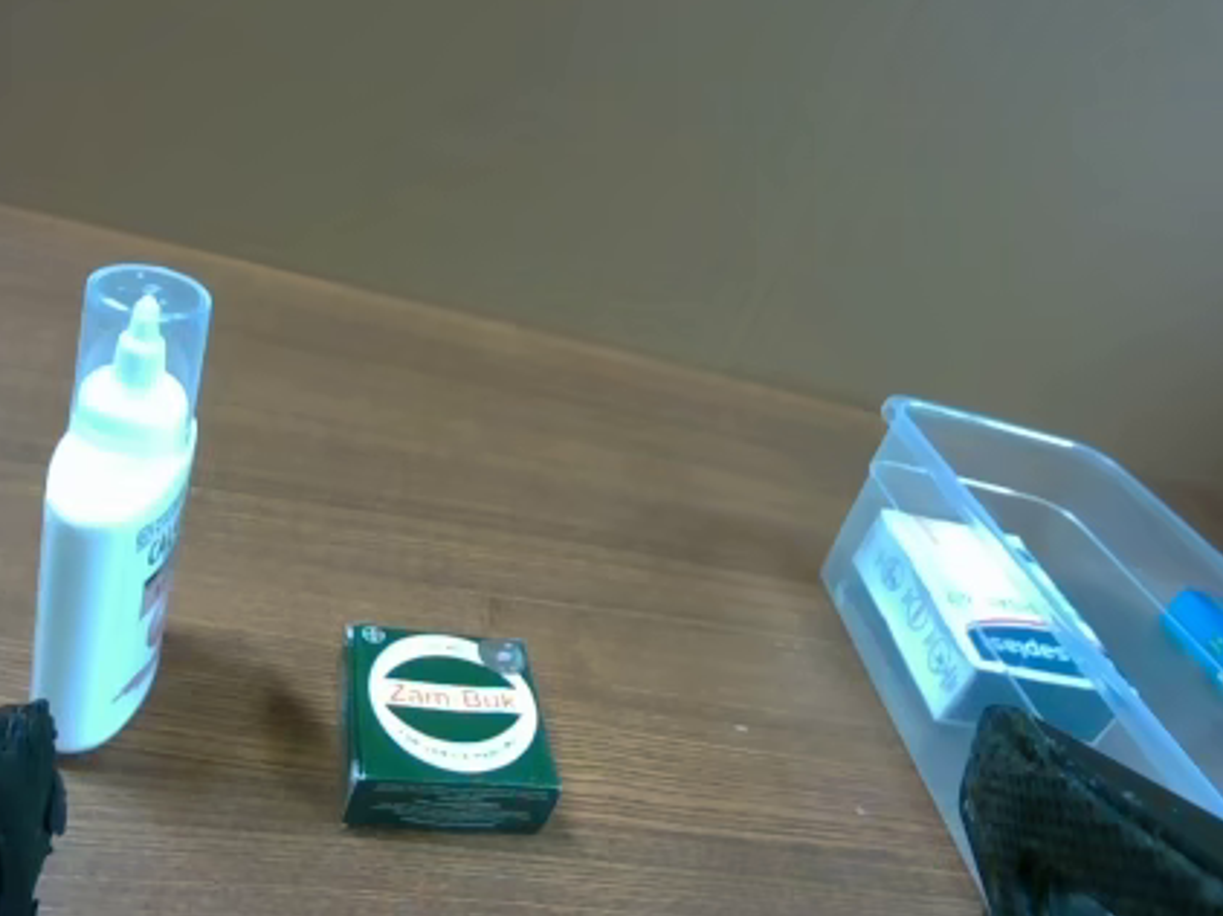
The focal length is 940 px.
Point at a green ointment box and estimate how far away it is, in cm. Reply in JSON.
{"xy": [441, 705], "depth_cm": 29.4}
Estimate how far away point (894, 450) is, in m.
0.439
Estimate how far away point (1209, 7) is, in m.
0.560
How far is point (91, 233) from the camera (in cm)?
57.0
